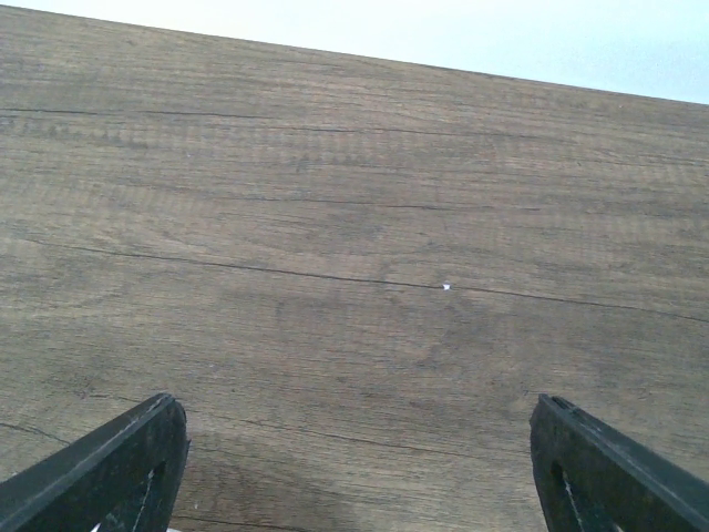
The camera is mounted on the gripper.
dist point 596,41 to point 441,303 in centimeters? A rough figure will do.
About 21 cm
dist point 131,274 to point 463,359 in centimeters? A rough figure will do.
About 18 cm
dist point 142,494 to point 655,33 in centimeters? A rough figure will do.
About 35 cm
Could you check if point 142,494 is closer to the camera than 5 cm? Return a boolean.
False
